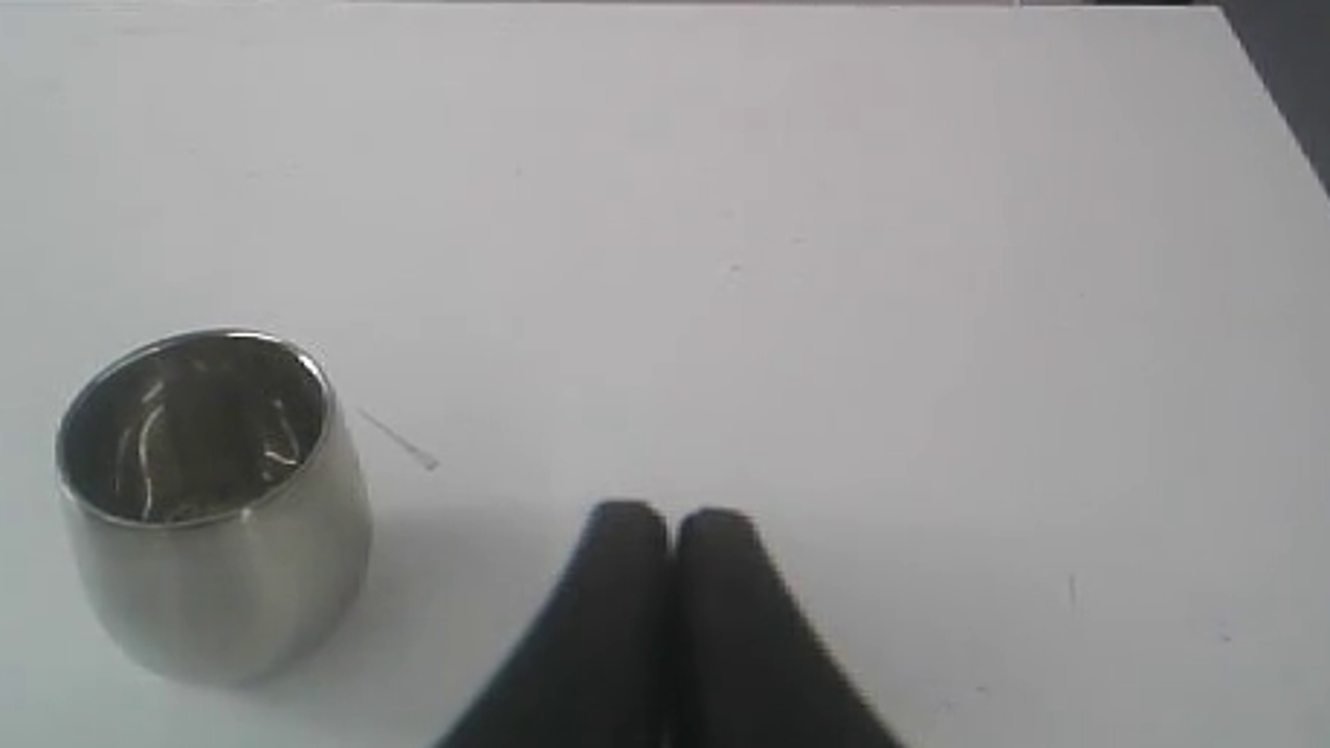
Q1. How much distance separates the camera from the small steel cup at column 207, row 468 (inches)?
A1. 16.0 inches.

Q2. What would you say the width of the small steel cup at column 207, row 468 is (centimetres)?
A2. The small steel cup at column 207, row 468: about 7.2 centimetres.

